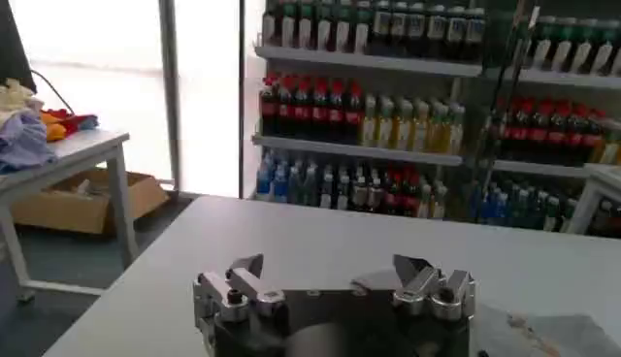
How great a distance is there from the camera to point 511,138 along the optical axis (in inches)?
51.54

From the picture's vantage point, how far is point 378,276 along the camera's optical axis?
0.457m

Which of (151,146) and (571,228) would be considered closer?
(571,228)

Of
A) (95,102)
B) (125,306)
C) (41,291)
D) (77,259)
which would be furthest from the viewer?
(95,102)

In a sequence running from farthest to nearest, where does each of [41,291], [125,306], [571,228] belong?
[41,291]
[571,228]
[125,306]

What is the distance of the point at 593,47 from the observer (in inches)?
47.30

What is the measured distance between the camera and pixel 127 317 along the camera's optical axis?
35.2cm

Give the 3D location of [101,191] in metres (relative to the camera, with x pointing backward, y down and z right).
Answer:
(-2.131, 0.059, -1.409)

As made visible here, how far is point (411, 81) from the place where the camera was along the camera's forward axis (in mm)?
1568

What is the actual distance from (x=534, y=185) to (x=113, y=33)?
2474mm

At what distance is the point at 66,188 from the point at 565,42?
283.1 centimetres

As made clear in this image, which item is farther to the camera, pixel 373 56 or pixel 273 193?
pixel 273 193

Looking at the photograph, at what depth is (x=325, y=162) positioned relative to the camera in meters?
1.596

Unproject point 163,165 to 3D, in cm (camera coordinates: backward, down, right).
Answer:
(-221.1, -12.0, -102.6)

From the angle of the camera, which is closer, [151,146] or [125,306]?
[125,306]

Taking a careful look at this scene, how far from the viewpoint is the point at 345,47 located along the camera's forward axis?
127.6 cm

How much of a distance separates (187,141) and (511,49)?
6.000 feet

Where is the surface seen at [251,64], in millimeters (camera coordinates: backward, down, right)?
(-1556, -576, -291)

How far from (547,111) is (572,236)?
35.55 inches

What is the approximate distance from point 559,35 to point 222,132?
1.758 metres

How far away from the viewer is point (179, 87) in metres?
1.997

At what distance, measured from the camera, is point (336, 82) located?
1397mm

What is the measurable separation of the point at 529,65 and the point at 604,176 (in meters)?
0.491
